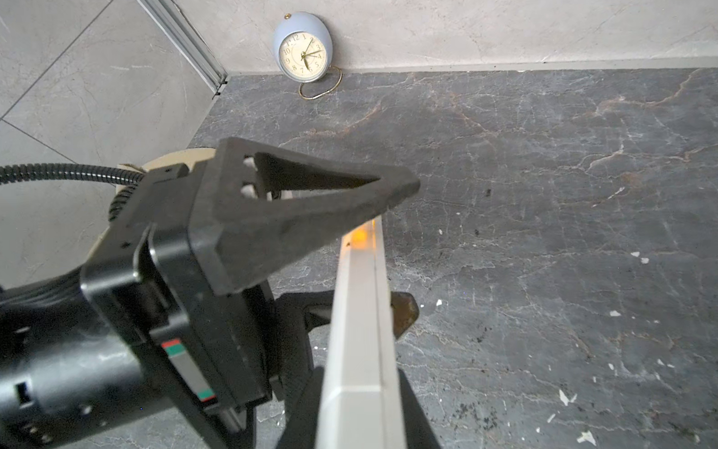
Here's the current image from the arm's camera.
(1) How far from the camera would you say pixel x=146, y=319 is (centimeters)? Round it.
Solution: 8cm
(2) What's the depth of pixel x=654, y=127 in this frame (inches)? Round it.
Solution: 12in
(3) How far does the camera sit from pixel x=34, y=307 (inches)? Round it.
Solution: 4in
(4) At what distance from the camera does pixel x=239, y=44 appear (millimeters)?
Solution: 556mm
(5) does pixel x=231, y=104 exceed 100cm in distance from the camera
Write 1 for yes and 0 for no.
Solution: 0
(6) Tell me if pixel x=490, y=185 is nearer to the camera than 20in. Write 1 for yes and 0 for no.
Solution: 1
